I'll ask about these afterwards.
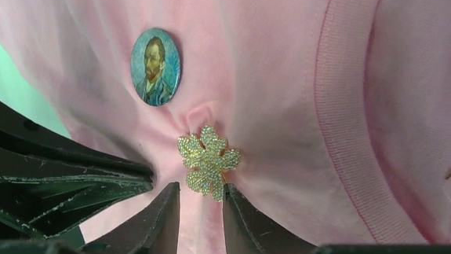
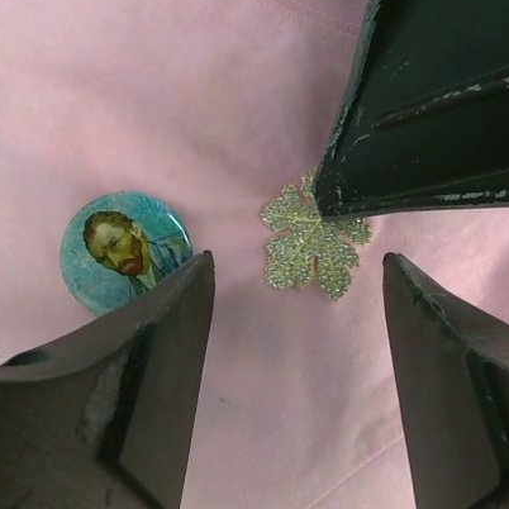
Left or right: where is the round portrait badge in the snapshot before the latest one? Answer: Left
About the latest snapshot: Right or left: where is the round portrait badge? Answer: Left
